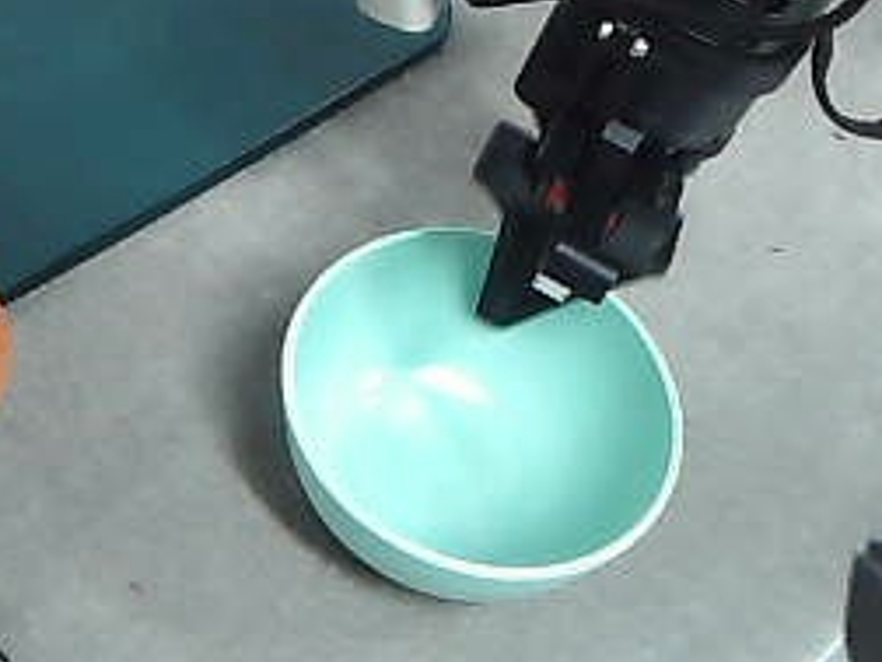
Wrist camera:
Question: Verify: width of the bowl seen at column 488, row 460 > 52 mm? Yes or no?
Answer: yes

